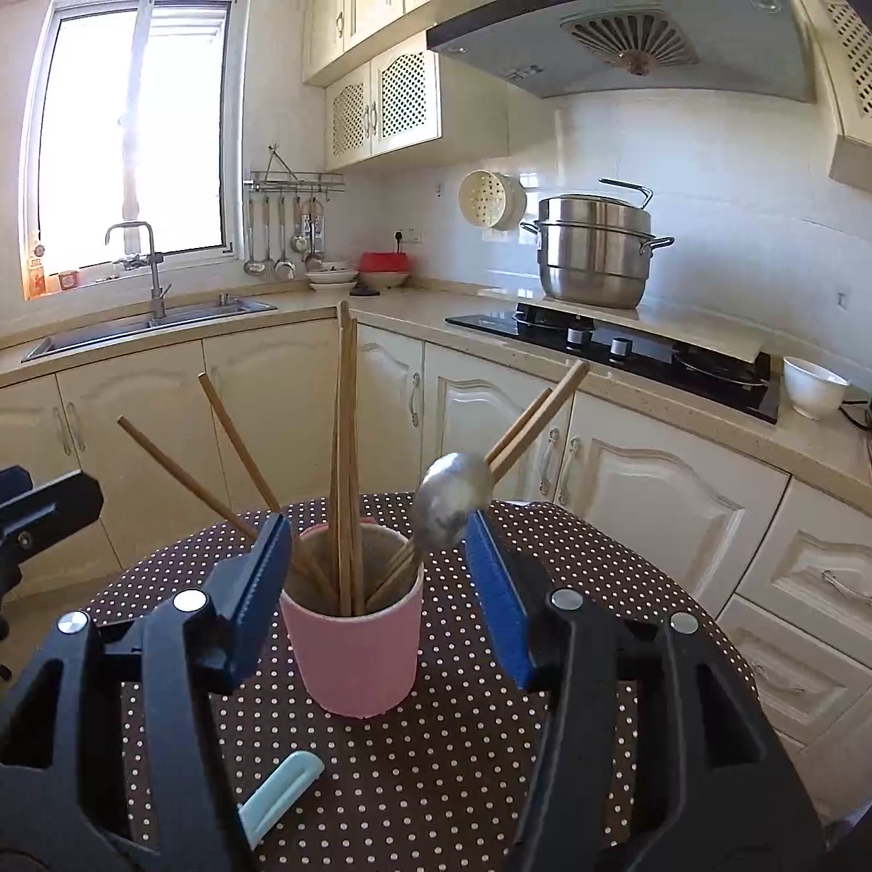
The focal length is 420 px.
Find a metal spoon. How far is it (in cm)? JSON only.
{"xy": [456, 488], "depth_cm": 17.4}
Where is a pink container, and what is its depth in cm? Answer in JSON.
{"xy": [355, 664], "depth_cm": 19.0}
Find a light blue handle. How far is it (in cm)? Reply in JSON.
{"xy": [302, 767], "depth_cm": 16.8}
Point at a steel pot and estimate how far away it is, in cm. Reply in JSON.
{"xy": [595, 244], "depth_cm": 72.9}
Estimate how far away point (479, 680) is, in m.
0.237
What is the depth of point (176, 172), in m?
1.351
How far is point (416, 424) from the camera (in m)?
1.055
